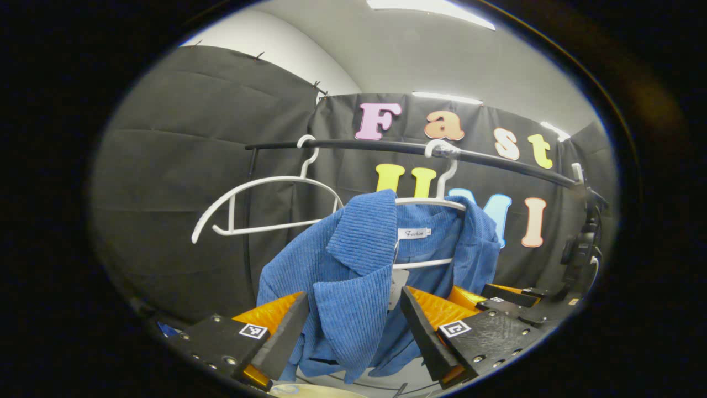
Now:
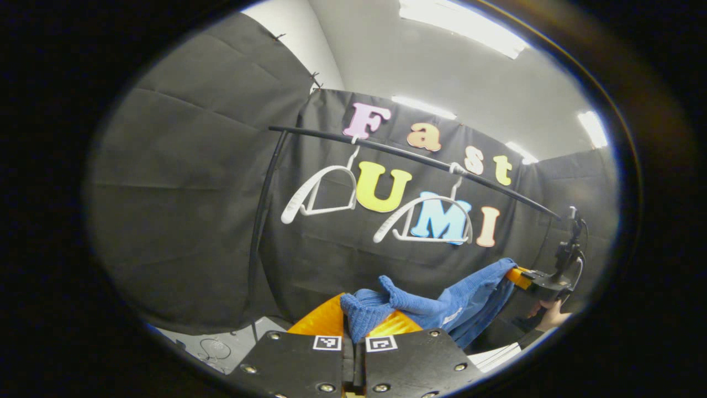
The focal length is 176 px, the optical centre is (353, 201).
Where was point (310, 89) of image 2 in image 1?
[315, 99]
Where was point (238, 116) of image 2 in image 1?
[242, 139]
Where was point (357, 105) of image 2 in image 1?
[364, 106]
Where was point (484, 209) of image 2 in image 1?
[527, 201]
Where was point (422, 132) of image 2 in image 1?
[440, 122]
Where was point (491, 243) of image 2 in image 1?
[539, 242]
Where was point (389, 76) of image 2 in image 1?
[401, 72]
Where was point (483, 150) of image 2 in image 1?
[514, 131]
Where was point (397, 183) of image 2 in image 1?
[421, 182]
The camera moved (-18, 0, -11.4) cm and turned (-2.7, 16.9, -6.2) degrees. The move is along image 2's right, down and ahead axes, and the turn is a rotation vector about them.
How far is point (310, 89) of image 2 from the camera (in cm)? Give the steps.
In image 1: (315, 99)
Lens distortion: too large to triangulate
Estimated depth ≈ 113.4 cm
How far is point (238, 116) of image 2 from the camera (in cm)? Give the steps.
In image 1: (242, 139)
Lens distortion: too large to triangulate
Estimated depth ≈ 67.5 cm
